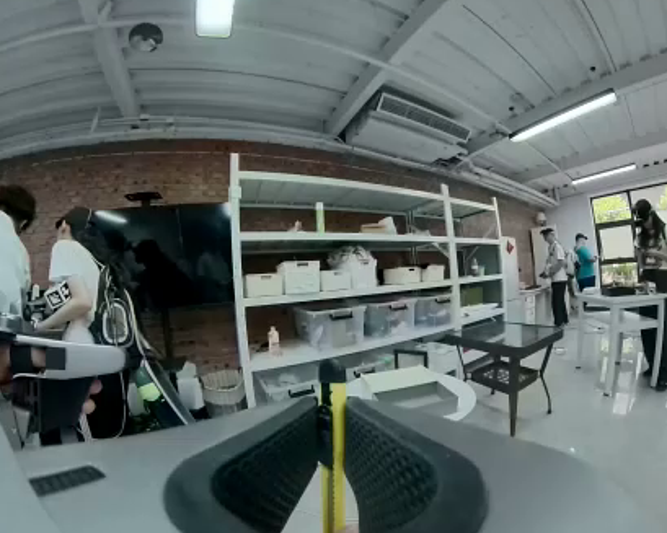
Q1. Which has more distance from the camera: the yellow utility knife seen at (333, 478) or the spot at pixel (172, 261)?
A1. the spot at pixel (172, 261)

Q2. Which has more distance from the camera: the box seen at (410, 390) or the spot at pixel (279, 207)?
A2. the spot at pixel (279, 207)

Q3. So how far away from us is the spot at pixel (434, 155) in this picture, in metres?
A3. 2.843 metres

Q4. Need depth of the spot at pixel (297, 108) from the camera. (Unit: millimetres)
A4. 2359 millimetres

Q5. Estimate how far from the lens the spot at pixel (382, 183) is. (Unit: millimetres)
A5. 2843 millimetres

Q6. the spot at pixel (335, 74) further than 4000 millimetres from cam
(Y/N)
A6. N

